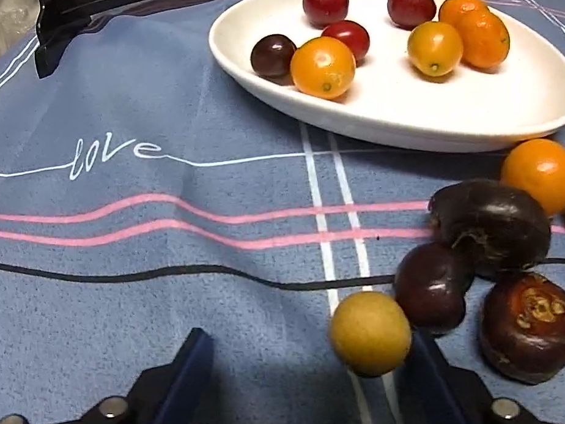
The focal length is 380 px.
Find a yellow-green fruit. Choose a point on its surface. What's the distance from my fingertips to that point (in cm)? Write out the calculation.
Where the fingertips would meet: pixel (307, 334), depth ~ 13.1 cm
Yellow-green fruit: pixel (370, 327), depth ~ 11.0 cm
Forward = object depth - fingertip depth = 11.0 - 13.1 = -2.1 cm
Right of the fingertips ~ 1.9 cm
Down from the fingertips ~ -0.7 cm
Distance = sqrt(forward**2 + right**2 + down**2) = sqrt((-2.1)**2 + 1.9**2 + (-0.7)**2) = 2.9 cm
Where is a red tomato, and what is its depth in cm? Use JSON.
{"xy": [347, 32], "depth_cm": 21.2}
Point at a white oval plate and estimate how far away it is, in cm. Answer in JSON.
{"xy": [476, 112], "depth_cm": 20.3}
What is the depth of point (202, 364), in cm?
10.5
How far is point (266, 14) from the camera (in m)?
0.262
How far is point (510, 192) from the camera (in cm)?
11.7
